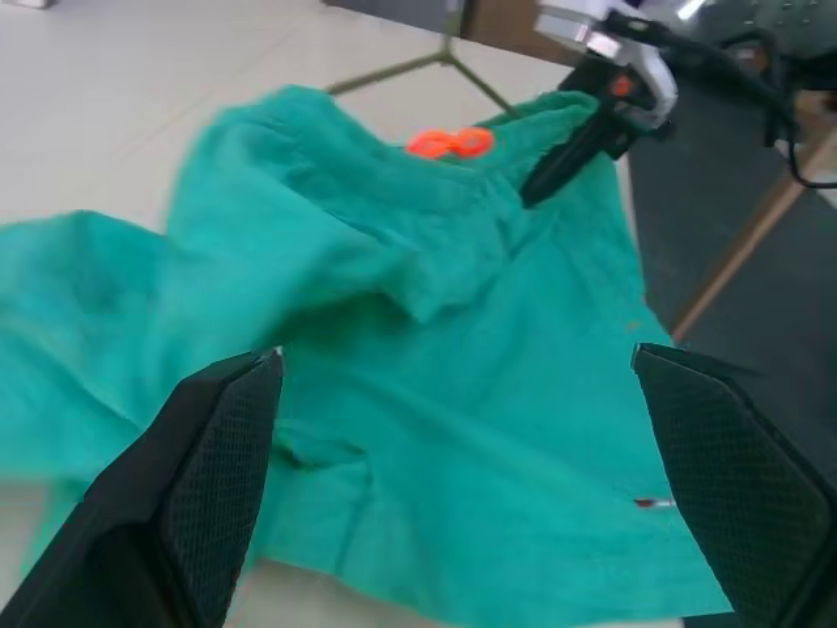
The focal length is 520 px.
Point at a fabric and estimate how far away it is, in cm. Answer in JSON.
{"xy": [463, 461], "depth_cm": 21.7}
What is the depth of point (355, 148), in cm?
23.0
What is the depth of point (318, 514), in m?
0.18
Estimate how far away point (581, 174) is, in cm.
30.8
